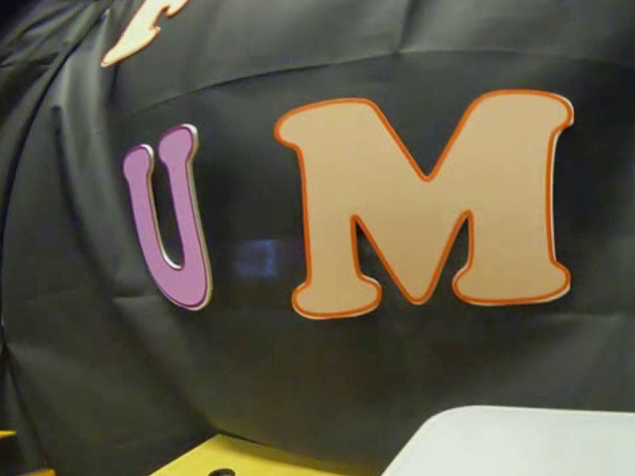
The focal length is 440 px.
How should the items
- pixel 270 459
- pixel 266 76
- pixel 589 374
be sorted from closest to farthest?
pixel 589 374 < pixel 266 76 < pixel 270 459

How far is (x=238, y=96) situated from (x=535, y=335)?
57.6 cm

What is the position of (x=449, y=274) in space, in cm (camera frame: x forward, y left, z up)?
(49.4, -15.9, -5.0)

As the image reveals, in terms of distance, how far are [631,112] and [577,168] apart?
116 millimetres

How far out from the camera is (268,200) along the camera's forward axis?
579 millimetres

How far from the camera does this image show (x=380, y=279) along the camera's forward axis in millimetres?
525

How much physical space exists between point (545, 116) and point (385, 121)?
0.189 metres

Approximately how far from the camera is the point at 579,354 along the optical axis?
42.3cm

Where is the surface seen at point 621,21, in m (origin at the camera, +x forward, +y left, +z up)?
(0.404, -0.330, 0.366)

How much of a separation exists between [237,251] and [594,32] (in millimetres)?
575

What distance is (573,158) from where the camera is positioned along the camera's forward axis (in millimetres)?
433

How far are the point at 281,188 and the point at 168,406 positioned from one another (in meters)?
0.525

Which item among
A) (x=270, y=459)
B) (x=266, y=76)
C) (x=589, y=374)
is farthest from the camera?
(x=270, y=459)

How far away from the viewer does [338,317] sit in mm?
553

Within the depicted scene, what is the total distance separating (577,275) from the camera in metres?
0.432

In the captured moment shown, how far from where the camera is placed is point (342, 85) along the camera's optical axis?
1.766 ft

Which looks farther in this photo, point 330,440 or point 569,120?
point 330,440

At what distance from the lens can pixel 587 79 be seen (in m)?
0.422

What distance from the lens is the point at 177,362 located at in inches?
28.17

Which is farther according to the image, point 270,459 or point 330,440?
point 270,459

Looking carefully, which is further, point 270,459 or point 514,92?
point 270,459

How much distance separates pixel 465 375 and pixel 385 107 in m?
0.403

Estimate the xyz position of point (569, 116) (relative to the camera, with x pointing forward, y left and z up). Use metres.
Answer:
(0.429, -0.272, 0.181)
